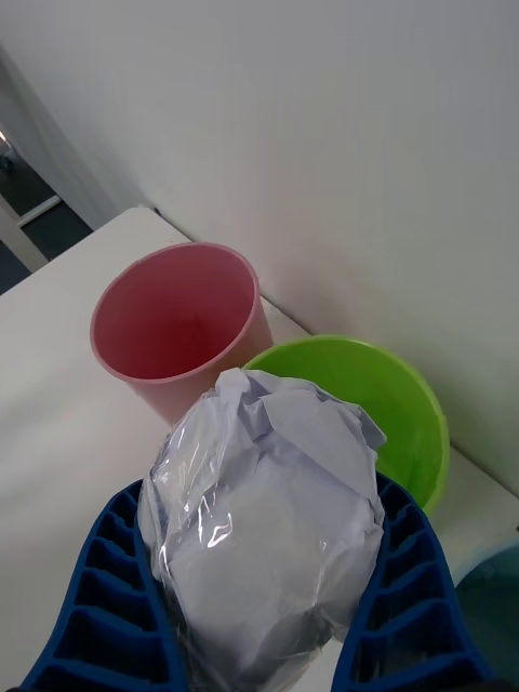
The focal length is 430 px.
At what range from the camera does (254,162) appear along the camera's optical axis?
1.501 ft

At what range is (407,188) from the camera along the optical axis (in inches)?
12.18

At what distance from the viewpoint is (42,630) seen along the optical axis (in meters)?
0.469

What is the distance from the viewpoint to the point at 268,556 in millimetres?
91

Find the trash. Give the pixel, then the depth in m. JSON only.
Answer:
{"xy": [270, 518], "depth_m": 0.094}

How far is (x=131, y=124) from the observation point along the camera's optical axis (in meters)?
0.689

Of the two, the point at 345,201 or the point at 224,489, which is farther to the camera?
the point at 345,201

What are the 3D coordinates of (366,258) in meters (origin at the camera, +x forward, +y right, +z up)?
(0.407, 0.106, 0.087)

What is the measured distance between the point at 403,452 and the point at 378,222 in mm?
204

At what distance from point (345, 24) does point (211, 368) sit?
0.834 ft

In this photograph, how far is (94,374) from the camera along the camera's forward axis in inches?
26.14

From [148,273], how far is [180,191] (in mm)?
305

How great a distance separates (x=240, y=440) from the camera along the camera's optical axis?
0.101 m

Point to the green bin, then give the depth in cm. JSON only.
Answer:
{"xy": [399, 404], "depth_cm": 35.1}

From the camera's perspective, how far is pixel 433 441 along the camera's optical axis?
0.968 feet

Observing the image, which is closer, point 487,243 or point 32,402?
point 487,243

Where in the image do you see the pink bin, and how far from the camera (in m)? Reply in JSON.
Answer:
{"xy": [173, 318], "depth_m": 0.513}

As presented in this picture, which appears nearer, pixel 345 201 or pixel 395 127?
pixel 395 127

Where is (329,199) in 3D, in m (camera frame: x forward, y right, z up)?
(0.395, 0.069, 0.139)

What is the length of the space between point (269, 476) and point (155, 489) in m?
0.031
